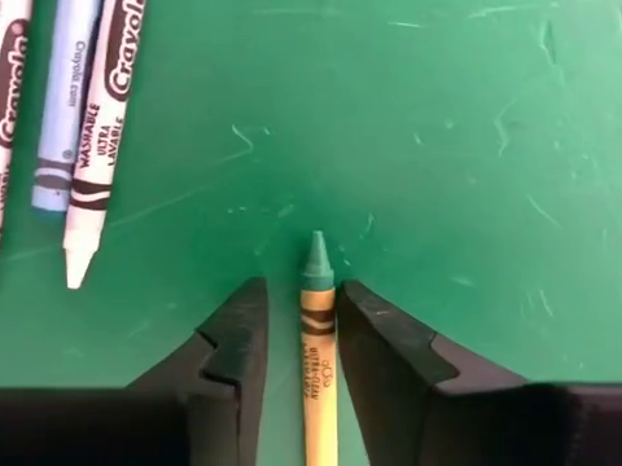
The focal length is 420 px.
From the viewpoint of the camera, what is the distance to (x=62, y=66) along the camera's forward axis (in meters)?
0.08

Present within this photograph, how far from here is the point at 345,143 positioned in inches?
3.91

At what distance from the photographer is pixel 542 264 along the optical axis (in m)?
0.11

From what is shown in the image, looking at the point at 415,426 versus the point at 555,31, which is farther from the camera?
the point at 555,31

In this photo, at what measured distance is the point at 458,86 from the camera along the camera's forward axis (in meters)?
0.10

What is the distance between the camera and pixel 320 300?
9.8 cm

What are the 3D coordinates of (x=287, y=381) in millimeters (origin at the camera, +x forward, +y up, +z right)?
(105, -37, -6)

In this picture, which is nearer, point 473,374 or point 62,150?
point 473,374

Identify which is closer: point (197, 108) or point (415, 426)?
point (415, 426)

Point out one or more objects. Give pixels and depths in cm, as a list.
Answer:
- green-tipped crayon (316,339): 9.9 cm

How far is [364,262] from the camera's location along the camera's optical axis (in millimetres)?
104

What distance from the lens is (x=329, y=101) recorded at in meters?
0.10

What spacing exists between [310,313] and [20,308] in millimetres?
70

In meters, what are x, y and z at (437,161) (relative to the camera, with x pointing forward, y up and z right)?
(0.103, 0.017, 0.030)

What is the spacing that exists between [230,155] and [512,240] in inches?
2.84

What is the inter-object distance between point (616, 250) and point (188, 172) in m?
0.11

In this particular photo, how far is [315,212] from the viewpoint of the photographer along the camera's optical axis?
10.1 centimetres

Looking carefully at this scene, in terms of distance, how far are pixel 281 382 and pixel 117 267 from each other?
50 mm
